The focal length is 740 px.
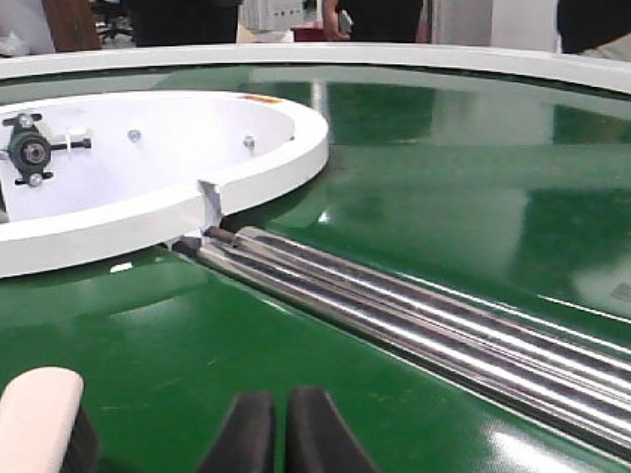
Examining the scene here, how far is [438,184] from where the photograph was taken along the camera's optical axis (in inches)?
30.72

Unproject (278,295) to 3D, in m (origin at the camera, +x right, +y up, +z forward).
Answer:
(-0.028, -0.045, 0.559)

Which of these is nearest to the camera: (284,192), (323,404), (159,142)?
(323,404)

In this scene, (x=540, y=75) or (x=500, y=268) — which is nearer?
(x=500, y=268)

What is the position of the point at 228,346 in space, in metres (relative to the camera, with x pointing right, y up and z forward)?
(-0.057, -0.072, 0.480)

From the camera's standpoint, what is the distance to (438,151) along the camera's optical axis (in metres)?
0.90

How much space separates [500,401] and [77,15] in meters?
1.88

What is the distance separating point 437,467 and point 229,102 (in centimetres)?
78.4

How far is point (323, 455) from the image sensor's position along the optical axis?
98 millimetres

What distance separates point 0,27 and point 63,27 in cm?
39.2

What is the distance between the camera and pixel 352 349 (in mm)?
471

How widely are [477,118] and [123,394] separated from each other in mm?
748

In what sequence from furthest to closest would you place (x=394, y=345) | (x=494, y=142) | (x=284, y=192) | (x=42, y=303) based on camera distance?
1. (x=494, y=142)
2. (x=284, y=192)
3. (x=42, y=303)
4. (x=394, y=345)

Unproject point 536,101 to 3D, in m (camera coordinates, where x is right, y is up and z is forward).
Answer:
(0.327, 0.201, 1.132)

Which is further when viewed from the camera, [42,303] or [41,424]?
[42,303]

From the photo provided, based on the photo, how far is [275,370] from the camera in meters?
0.45

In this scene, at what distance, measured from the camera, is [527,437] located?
0.38 metres

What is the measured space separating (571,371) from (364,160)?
1.584ft

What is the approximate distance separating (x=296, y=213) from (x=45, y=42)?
1.59m

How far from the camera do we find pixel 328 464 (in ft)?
0.31

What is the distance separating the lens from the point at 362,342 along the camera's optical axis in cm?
48.0

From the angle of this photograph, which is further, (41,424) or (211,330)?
(211,330)

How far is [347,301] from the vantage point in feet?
1.76
